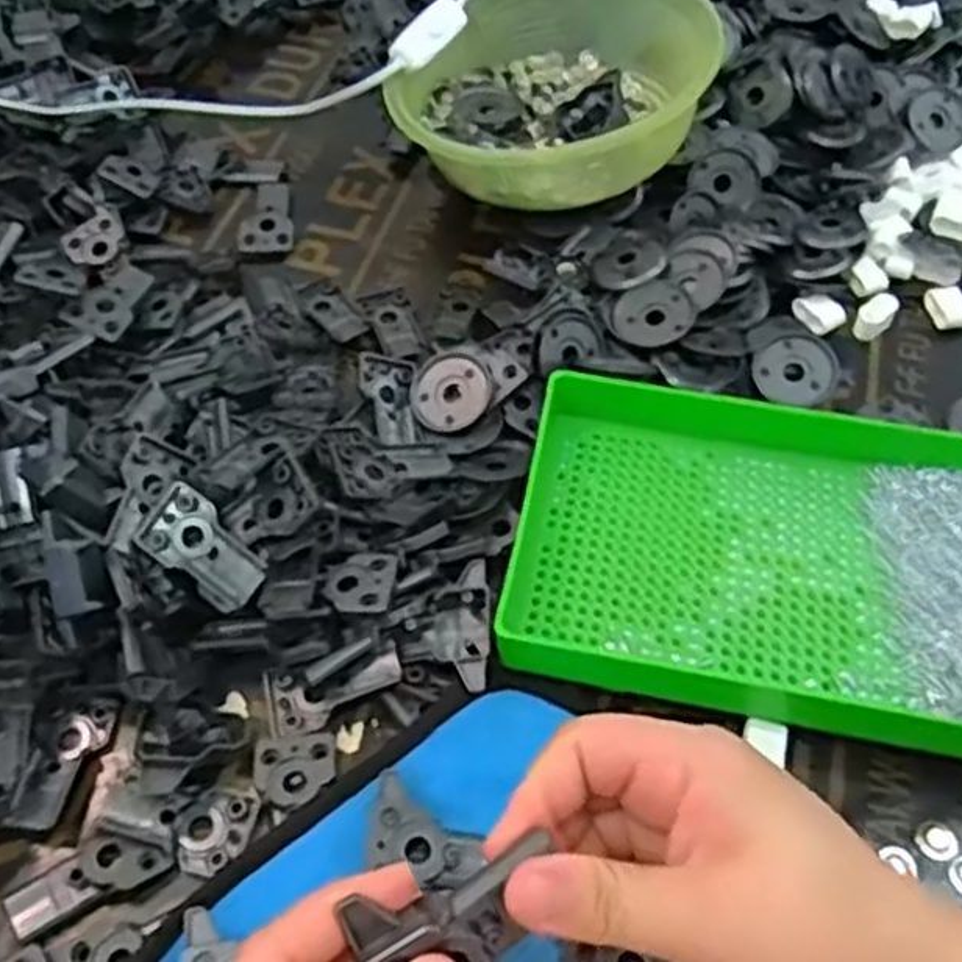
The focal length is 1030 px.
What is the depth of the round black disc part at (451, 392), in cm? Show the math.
Endpoints: (410, 391), (494, 391)
Actual span ≈ 4.3 cm
Span in pixels = 494 − 410 = 84 px
Depth = focal length × actual span ÷ span in pixels = 1030 × 4.3 ÷ 84 = 52.7 cm
